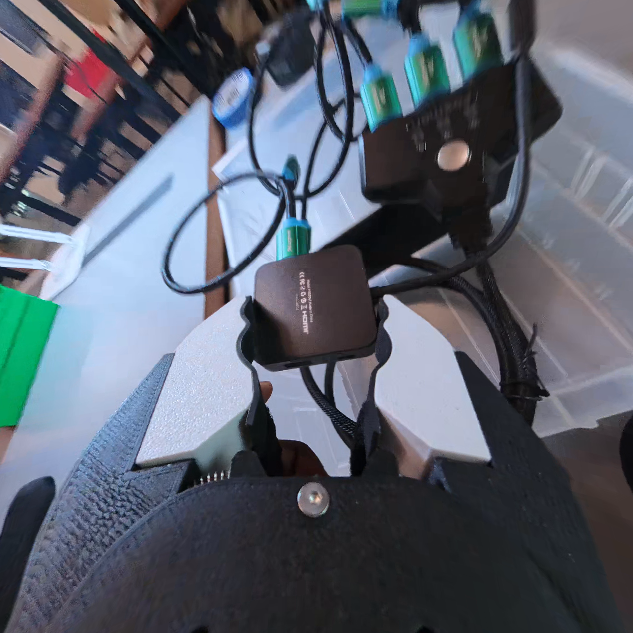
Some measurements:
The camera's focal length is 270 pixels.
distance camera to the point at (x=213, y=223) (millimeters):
387
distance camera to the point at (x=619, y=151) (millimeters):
115
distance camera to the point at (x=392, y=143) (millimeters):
153
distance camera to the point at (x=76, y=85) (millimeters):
1402
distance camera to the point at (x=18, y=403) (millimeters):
559
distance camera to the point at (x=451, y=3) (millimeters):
138
